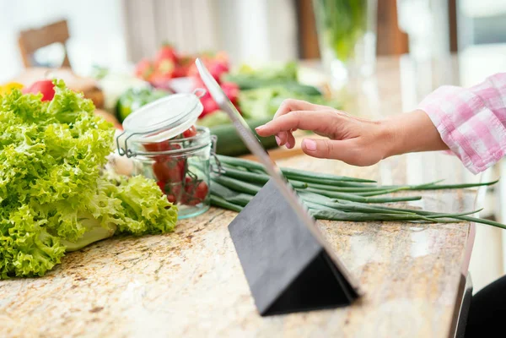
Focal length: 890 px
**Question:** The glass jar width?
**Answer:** Best guess: 0.095 m.

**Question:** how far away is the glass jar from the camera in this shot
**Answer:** Maybe 0.963 m.

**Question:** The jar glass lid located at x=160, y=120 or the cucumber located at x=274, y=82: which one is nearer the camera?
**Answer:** The jar glass lid is the nearer one.

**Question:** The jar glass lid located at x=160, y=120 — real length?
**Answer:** Roughly 0.110 m.

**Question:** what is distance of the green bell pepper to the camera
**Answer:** Approximately 1.391 m.

